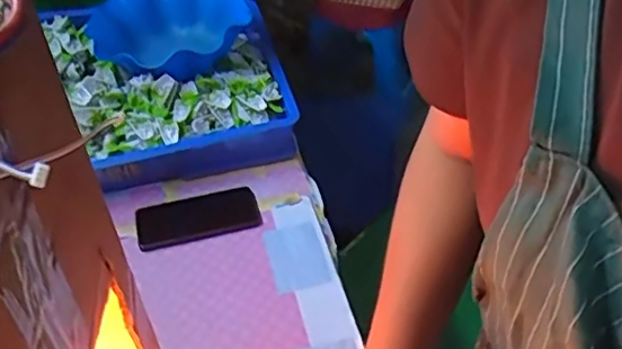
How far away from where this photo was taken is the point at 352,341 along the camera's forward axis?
0.714 m

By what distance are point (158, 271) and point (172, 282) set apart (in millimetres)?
25

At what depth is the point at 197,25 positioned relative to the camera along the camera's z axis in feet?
3.439

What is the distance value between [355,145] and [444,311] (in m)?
1.549

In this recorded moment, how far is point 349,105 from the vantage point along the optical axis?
6.628 ft

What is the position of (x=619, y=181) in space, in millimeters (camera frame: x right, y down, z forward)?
(123, 3, 254)

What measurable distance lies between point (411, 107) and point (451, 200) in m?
1.740

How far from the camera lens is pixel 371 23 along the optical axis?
2.040 metres

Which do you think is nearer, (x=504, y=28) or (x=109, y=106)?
(x=504, y=28)

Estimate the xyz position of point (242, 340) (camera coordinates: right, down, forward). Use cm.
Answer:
(-7.7, 18.9, 72.3)

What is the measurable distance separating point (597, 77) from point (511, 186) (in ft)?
0.243

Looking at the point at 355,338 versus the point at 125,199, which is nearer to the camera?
the point at 355,338

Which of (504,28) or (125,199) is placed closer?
(504,28)

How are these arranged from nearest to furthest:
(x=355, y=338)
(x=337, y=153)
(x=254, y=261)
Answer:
1. (x=355, y=338)
2. (x=254, y=261)
3. (x=337, y=153)

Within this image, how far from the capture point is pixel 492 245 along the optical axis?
12.94 inches

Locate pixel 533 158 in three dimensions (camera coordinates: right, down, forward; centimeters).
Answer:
(9.7, -0.7, 27.7)

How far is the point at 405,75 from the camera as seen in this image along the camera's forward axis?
2195mm

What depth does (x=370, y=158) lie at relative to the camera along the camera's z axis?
2.037 m

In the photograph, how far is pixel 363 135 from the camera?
2035mm

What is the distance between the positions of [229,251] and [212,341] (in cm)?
14.3

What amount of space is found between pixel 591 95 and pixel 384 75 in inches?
75.08

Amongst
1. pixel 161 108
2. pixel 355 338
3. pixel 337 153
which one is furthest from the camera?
pixel 337 153

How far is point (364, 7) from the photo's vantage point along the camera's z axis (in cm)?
195.6
